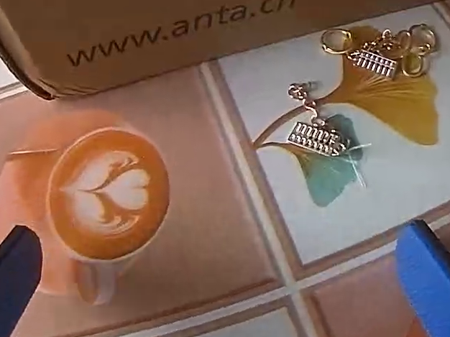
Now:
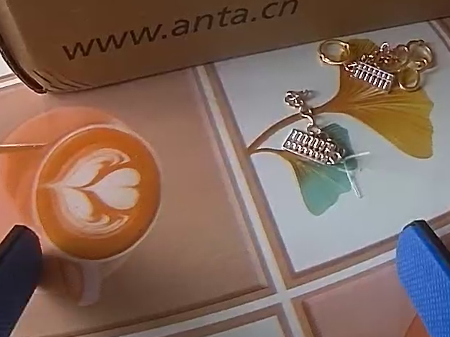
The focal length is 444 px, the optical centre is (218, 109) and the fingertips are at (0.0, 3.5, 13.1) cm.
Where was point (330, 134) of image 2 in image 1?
[334, 125]
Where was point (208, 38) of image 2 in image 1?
[209, 36]
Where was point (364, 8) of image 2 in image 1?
out of view
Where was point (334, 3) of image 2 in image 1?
out of view
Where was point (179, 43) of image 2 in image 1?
[180, 43]
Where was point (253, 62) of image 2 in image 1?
[256, 56]
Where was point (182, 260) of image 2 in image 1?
[193, 256]
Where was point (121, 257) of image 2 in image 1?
[133, 256]
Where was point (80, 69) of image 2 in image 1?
[85, 74]
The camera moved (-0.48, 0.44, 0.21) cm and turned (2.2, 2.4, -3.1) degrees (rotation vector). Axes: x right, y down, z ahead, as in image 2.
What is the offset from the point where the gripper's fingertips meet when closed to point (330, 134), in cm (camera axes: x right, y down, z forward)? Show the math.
Match in image 1: (334, 125)
Lens distortion: small
Without the rotation = (334, 125) rotated by (-2.2, -2.4, 3.1) degrees = (313, 148)
Shift in x = 313 − 330 = -17 px
Pixels from centre = 313 − 218 = 95 px
Depth = (focal length × move right − pixels from centre × move ahead) / shift = (444 × (-0.48) − 95 × 0.21) / (-17) = (-213.12 − 19.95) / (-17) = -233.07 / (-17) = 13.7 cm
Right of the camera = (x − centre x) × depth / focal length = (330 − 218) × 13.7 / 444 = 3.5 cm
Down from the camera = (y − centre y) × depth / focal length = (134 − 109) × 13.7 / 444 = 0.8 cm
Offset = (right, down, depth) − fingertips = (3.5, 0.8, 13.7) − (0.0, 3.5, 13.1) = (3.5, -2.7, 0.6) cm
Between the fingers? no
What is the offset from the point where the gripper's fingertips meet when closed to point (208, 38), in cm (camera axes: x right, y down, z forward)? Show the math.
Match in image 1: (209, 36)
Lens distortion: small
Without the rotation = (209, 36) rotated by (-2.2, -2.4, 3.1) degrees = (194, 52)
Shift in x = 194 − 208 = -14 px
Pixels from centre = 194 − 218 = -24 px
Depth = (focal length × move right − pixels from centre × move ahead) / shift = (444 × (-0.48) − (-24) × 0.21) / (-14) = (-213.12 − (-5.04)) / (-14) = -208.08 / (-14) = 14.9 cm
Right of the camera = (x − centre x) × depth / focal length = (208 − 218) × 14.9 / 444 = -0.3 cm
Down from the camera = (y − centre y) × depth / focal length = (38 − 109) × 14.9 / 444 = -2.4 cm
Offset = (right, down, depth) − fingertips = (-0.3, -2.4, 14.9) − (0.0, 3.5, 13.1) = (-0.3, -5.9, 1.8) cm
Between the fingers? no
